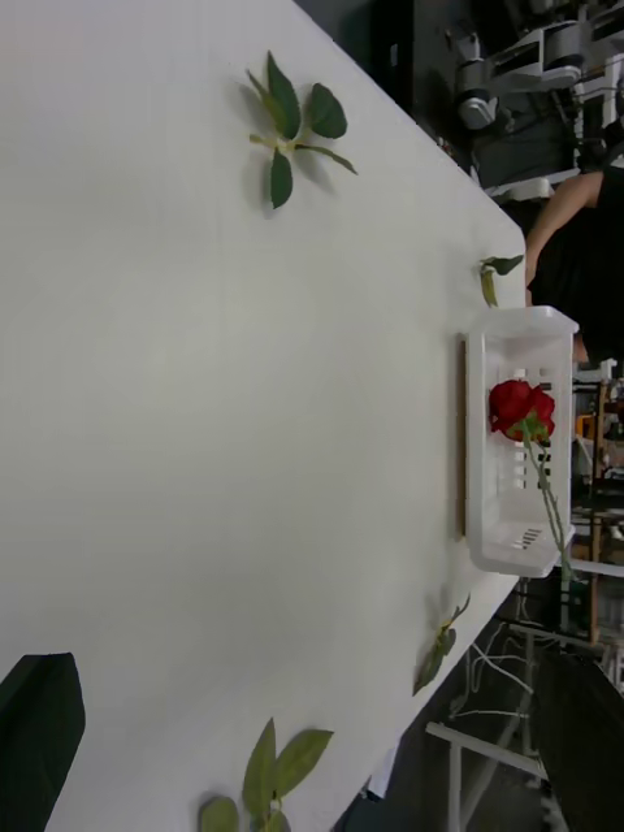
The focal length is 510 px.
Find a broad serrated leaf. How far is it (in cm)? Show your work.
Position in the image: (304, 752)
Edge pixels: (277, 785), (320, 730)
Apparent size = sqrt((320 - 277)^2 + (785 - 730)^2) = 70 px
Actual size ≈ 5.7 cm
Distance from the camera = focal length * actual size / apparent size = 510 * 5.7 / 70 = 41.5 cm
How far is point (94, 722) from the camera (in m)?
0.272
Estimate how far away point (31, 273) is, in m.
0.242
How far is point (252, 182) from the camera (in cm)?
36.7
